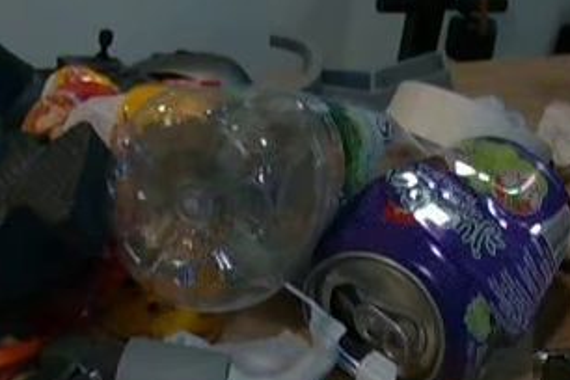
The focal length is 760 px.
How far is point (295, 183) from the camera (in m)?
0.220
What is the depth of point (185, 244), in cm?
21.5
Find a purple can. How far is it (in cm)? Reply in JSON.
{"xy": [436, 263], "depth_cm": 23.1}
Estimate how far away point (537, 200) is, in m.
0.270
